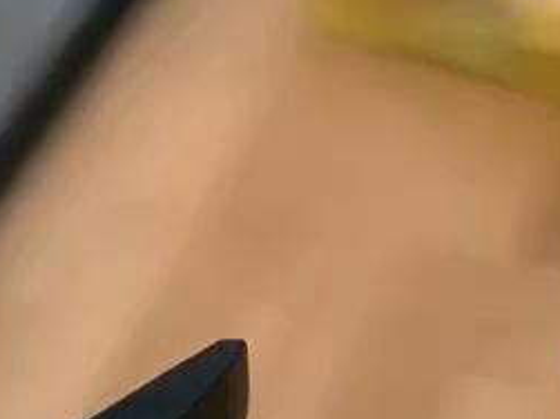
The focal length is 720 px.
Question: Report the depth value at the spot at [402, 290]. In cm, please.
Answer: About 30.6 centimetres.

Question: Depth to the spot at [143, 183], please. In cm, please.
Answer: About 36.3 centimetres.

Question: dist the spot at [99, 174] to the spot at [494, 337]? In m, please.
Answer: About 0.209 metres.

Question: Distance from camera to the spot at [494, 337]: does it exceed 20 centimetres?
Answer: Yep.

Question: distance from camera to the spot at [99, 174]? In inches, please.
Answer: About 14.6 inches.

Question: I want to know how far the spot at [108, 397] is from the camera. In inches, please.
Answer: About 12.3 inches.

